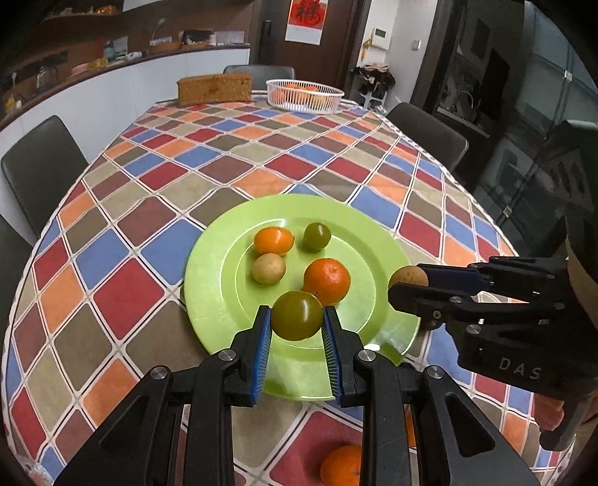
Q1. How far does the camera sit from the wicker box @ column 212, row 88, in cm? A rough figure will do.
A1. approx. 56 cm

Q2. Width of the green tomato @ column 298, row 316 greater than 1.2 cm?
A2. yes

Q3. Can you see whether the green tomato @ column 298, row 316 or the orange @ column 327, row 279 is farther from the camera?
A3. the orange

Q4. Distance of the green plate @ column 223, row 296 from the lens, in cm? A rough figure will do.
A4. approx. 18 cm

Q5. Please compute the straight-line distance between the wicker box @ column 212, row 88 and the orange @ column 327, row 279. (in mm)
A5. approx. 726 mm

